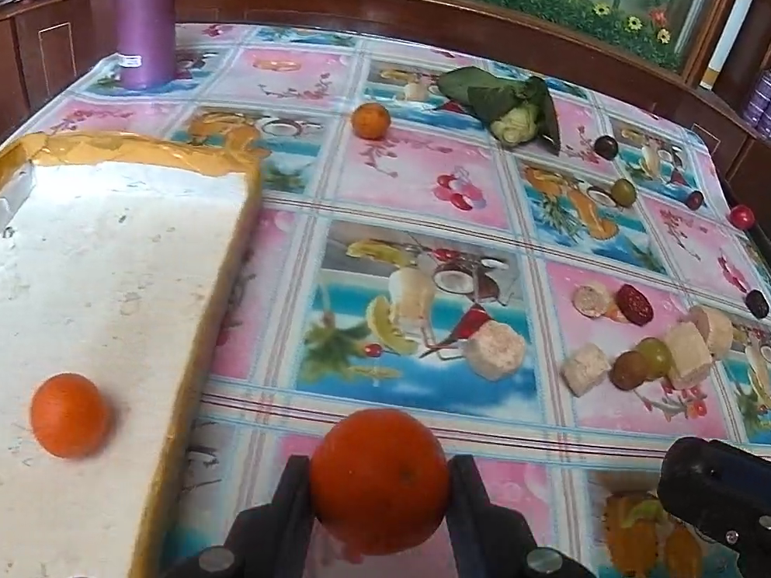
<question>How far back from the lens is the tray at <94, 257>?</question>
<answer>240 millimetres</answer>
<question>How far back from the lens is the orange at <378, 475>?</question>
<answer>100 millimetres</answer>
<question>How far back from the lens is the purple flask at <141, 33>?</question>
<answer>346 millimetres</answer>
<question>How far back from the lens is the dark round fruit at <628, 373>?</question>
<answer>238 millimetres</answer>
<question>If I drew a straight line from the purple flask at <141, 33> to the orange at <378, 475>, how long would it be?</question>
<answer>471 millimetres</answer>
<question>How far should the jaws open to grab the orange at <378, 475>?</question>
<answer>31 millimetres</answer>
